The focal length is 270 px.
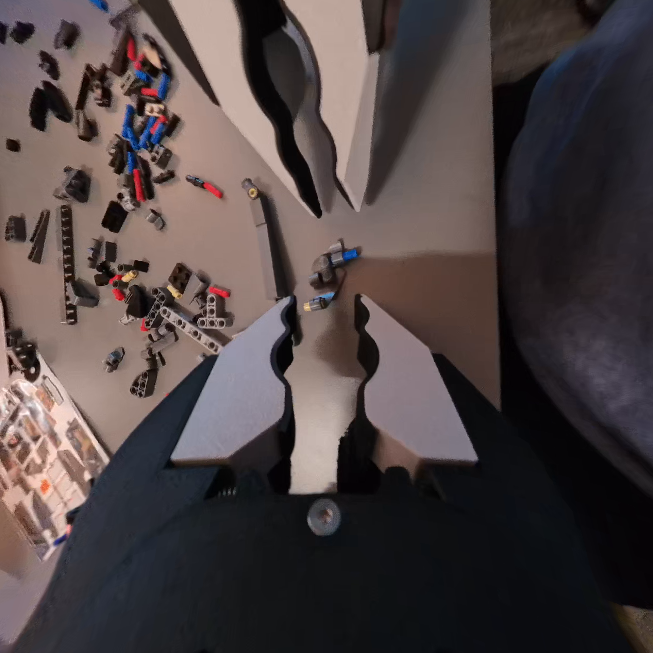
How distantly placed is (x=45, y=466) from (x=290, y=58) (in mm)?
385

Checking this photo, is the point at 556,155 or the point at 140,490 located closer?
the point at 140,490

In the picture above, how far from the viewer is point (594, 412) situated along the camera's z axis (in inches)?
5.84

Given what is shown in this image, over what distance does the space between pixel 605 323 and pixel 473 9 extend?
172mm

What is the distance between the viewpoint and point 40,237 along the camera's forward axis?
249mm

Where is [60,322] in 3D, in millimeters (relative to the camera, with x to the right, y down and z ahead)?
(-243, -4, 250)

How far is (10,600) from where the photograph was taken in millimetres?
294

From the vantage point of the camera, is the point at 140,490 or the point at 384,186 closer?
the point at 140,490

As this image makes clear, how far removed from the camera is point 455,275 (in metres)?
0.148

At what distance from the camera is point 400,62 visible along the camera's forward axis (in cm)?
15.3

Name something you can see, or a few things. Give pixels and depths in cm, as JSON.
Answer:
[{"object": "sticker sheet", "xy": [42, 452], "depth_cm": 26.1}, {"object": "counter", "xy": [424, 289], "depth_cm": 15.3}, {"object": "long dark grey beam", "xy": [266, 247], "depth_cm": 16.9}, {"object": "blue pin", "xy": [350, 255], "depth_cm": 15.9}]

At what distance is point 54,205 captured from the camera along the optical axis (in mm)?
246

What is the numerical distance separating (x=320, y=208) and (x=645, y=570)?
0.317m

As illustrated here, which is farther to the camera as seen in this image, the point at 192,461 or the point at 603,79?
the point at 603,79

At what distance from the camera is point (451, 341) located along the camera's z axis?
14.9cm

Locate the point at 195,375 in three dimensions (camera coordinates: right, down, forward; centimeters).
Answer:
(-4.1, 1.5, 8.5)

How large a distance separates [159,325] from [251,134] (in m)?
0.156

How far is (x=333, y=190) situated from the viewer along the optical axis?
0.167m
